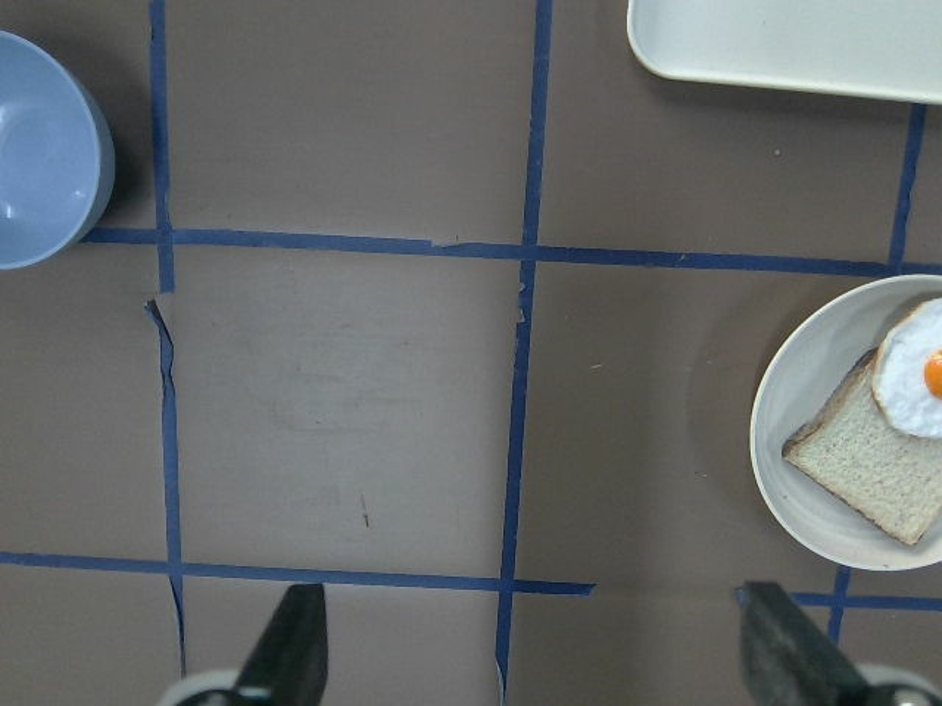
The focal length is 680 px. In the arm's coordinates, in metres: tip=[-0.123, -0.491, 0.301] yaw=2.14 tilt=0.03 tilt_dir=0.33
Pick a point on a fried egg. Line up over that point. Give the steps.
Fried egg: pixel (907, 374)
Going straight down, the gripper lands at: (499, 378)
Gap right in the image: about 0.258 m
Gap up in the image: about 0.002 m
Image right, in the arm's axes = (cos(yaw), sin(yaw)) = (cos(2.14), sin(2.14)) = (-0.539, 0.842)
Image up, in the arm's axes = (-sin(yaw), cos(yaw)) = (-0.842, -0.539)
Move = gap right * image right + gap up * image up = 0.258 * (-0.539, 0.842) + 0.002 * (-0.842, -0.539) = (-0.141, 0.216) m
New position = tip + move = (-0.123, -0.491) + (-0.141, 0.216) = (-0.264, -0.275) m
Length of the move = sqrt((-0.141)^2 + 0.216^2) = 0.258 m
Lined up to begin with (within 0.02 m)? 0.258 >= 0.02, so no
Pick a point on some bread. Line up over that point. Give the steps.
Bread: pixel (885, 471)
Going straight down, the gripper lands at: (499, 378)
Gap right in the image: about 0.255 m
Gap up in the image: about -0.066 m
Image right, in the arm's axes = (cos(yaw), sin(yaw)) = (cos(2.14), sin(2.14)) = (-0.539, 0.842)
Image up, in the arm's axes = (-sin(yaw), cos(yaw)) = (-0.842, -0.539)
Move = gap right * image right + gap up * image up = 0.255 * (-0.539, 0.842) + (-0.066) * (-0.842, -0.539) = (-0.082, 0.250) m
New position = tip + move = (-0.123, -0.491) + (-0.082, 0.250) = (-0.205, -0.241) m
Length of the move = sqrt((-0.082)^2 + 0.250^2) = 0.263 m
Lined up to begin with (within 0.02 m)? 0.263 >= 0.02, so no
